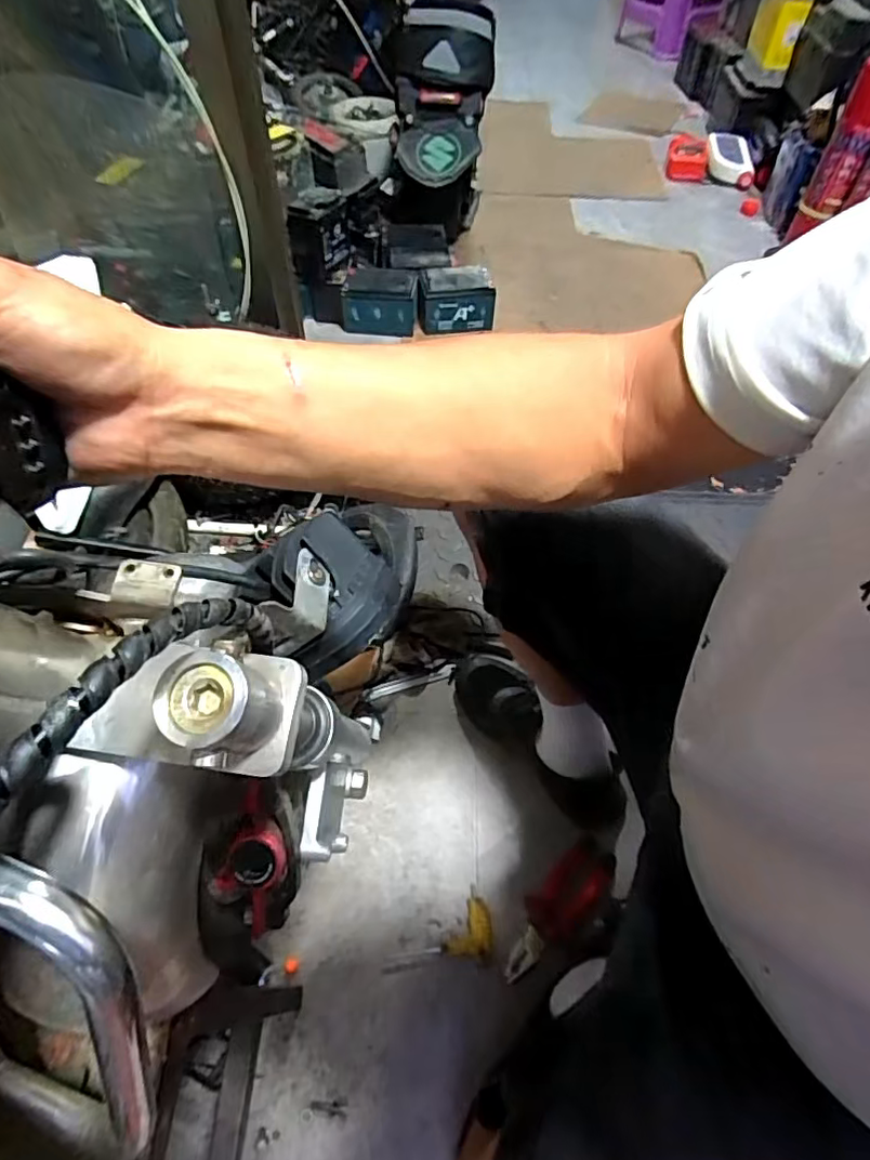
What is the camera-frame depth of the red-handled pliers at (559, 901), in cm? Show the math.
Opposite edges: (613, 853), (506, 979)
Real size parallel to the image plane ≈ 20.3 cm
Apparent size = √((613 − 506)² + (979 − 853)²) = 165 px
Focal length ≈ 610 px
Distance = focal length × real size / apparent size = 610 × 20.3 / 165 = 75.0 cm
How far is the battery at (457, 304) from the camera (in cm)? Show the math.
Opposite edges: (418, 300), (495, 300)
Real size parallel to the image plane ≈ 16.4 cm
Apparent size = 495 − 418 = 77 px
Distance = focal length × real size / apparent size = 610 × 16.4 / 77 = 129.9 cm
